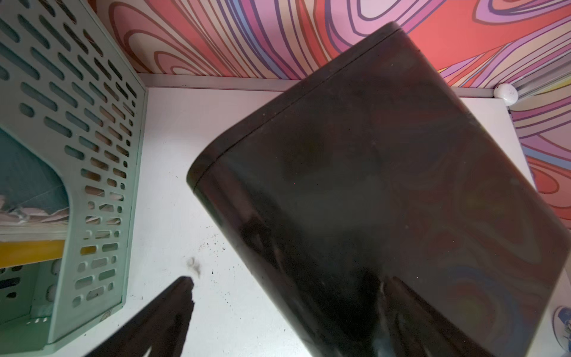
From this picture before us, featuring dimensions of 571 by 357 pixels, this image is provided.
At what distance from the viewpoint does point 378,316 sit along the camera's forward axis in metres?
0.097

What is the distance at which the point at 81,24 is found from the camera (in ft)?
0.543

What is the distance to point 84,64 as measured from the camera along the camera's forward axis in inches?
6.72

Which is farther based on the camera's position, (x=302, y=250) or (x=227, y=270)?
(x=227, y=270)

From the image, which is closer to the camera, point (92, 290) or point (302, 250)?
point (302, 250)

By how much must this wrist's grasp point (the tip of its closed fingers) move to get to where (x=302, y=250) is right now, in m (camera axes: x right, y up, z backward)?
(0.008, 0.016, -0.003)

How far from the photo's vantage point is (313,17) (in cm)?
26.3

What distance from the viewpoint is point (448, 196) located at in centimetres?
12.0

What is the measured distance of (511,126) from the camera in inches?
16.76

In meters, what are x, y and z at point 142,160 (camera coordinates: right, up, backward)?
(-0.187, 0.019, -0.260)

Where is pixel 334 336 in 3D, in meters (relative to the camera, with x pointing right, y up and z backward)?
(0.023, -0.071, -0.094)

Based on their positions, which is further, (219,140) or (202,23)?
(202,23)

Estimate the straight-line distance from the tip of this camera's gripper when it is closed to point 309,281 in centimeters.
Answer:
1.2

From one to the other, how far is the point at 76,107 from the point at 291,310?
0.217 meters

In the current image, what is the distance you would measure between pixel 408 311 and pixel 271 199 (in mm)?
70

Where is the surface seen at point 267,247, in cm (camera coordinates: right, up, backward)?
(-0.9, -3.3, -9.7)

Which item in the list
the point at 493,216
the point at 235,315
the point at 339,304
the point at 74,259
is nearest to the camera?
the point at 339,304

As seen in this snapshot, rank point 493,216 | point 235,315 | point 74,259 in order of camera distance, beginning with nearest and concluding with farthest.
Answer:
point 493,216 < point 74,259 < point 235,315

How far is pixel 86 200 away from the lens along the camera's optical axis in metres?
0.172

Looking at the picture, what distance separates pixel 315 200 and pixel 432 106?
10.3 centimetres

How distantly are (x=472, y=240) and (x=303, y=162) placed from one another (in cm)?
10.8

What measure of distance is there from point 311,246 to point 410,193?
66 millimetres

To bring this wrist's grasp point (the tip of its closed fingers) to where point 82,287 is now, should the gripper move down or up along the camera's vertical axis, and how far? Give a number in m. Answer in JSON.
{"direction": "down", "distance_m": 0.037}

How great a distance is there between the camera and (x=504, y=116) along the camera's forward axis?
429mm

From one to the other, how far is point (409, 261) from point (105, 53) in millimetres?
301

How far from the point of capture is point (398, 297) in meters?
0.082

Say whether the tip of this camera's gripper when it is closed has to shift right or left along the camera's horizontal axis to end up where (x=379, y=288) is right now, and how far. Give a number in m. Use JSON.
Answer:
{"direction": "right", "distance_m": 0.047}
